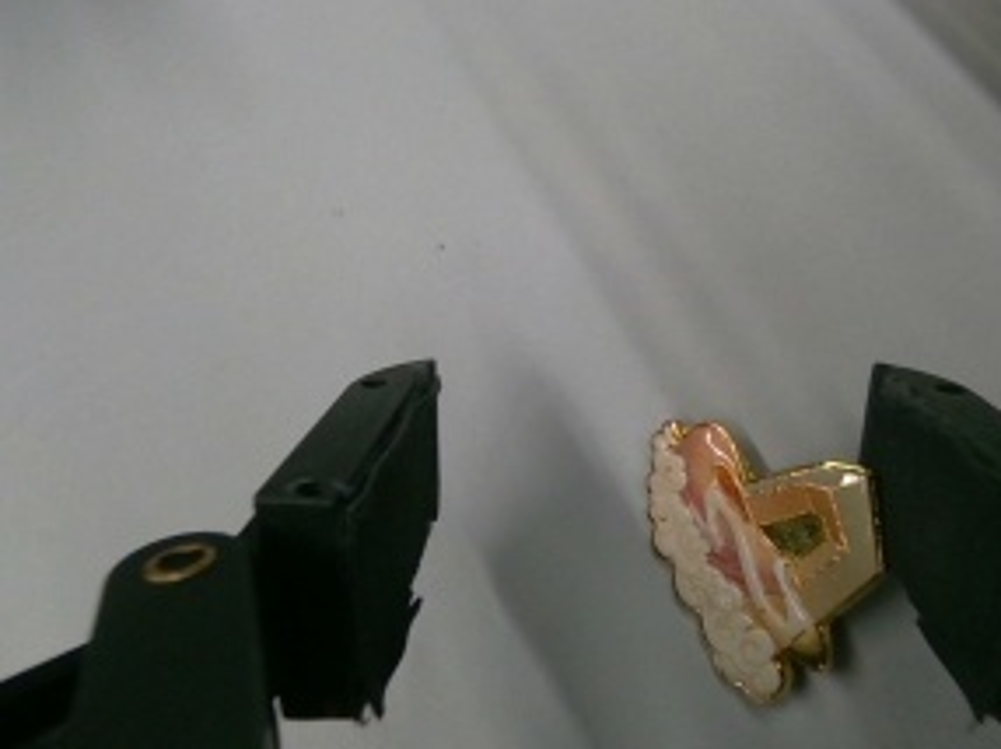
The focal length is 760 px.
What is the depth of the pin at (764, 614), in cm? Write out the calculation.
Actual size ~ 2.9 cm
Opposite edges: (764, 477), (764, 701)
Apparent size = 701 - 477 = 224 px
Distance from the camera = focal length * actual size / apparent size = 760 * 2.9 / 224 = 9.8 cm
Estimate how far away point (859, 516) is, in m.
0.095
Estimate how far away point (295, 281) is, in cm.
13.7
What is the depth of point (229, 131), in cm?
15.1
